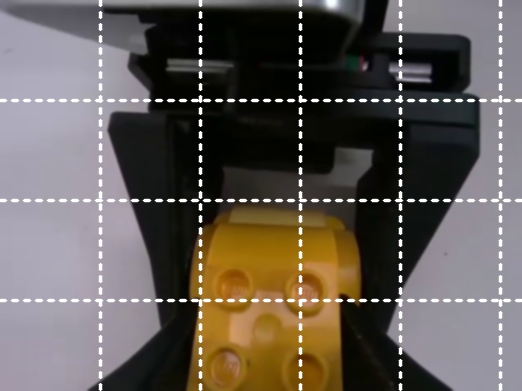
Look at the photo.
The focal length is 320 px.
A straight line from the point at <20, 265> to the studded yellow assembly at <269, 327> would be 13 cm long.
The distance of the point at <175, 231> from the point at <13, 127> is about 15 cm.
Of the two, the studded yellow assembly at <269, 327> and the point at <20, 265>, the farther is the point at <20, 265>.
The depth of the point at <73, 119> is 18 cm.
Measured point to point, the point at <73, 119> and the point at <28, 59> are 7 cm apart.
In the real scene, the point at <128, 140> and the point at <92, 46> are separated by 17 cm, point to point.
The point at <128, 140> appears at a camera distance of 9 cm.
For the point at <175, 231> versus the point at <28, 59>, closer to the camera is the point at <175, 231>.
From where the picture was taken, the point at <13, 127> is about 18 cm away.
